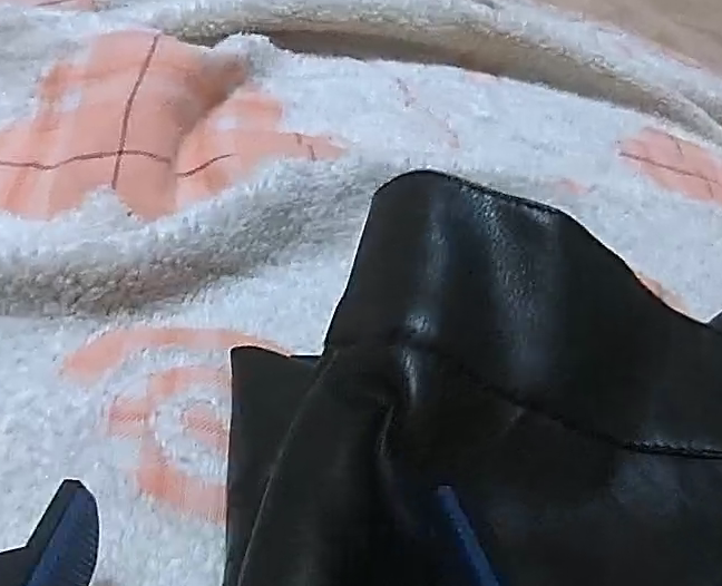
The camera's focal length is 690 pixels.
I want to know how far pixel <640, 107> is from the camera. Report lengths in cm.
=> approx. 37.1 centimeters
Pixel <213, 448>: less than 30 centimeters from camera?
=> yes
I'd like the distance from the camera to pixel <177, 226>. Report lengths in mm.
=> approx. 196 millimeters
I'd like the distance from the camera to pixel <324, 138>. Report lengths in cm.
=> approx. 25.7 centimeters
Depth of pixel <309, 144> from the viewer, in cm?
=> approx. 25.0 centimeters
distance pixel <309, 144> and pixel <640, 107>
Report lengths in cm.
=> approx. 22.8 centimeters
